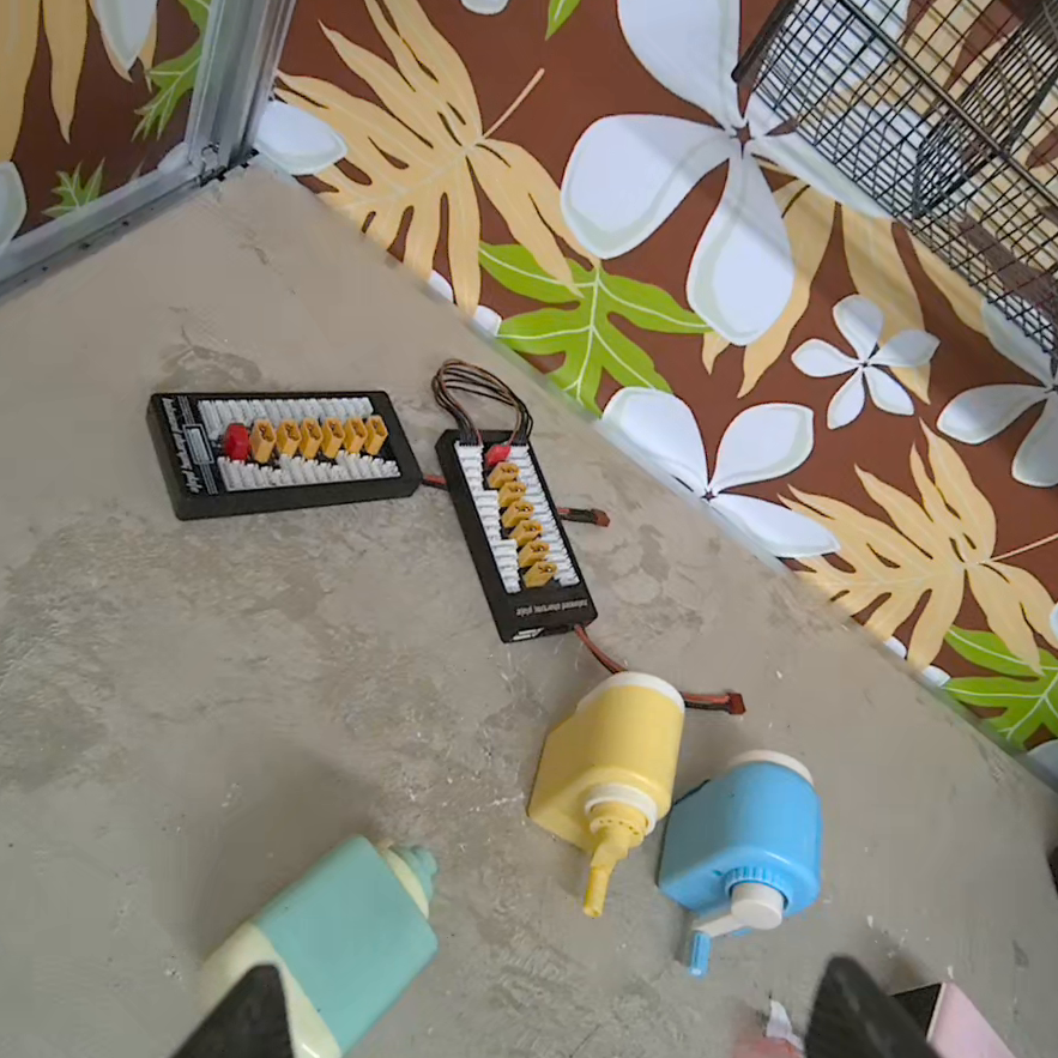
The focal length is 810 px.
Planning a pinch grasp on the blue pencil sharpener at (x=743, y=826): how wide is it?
roughly 3.8 in
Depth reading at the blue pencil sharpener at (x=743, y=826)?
Its depth is about 16.5 in.
